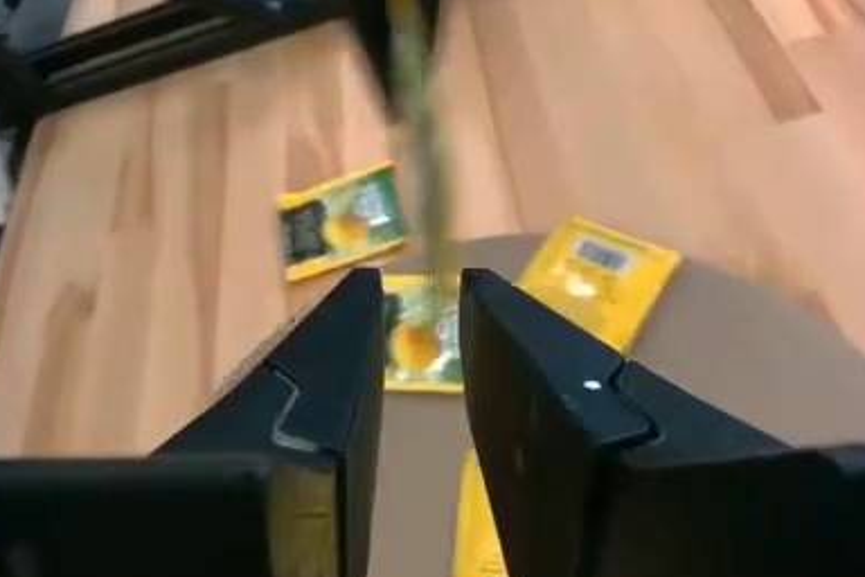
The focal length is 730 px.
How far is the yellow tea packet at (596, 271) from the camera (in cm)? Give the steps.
Real size ≈ 6.0 cm
Edges: (546, 242), (651, 303)
Size in the image = √((651 - 546)² + (303 - 242)²) = 121 px
Depth = focal length · real size / size in the image = 730 · 6.0 / 121 = 36.2 cm
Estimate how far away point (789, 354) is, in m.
0.32
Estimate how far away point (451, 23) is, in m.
0.52
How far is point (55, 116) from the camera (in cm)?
61.6
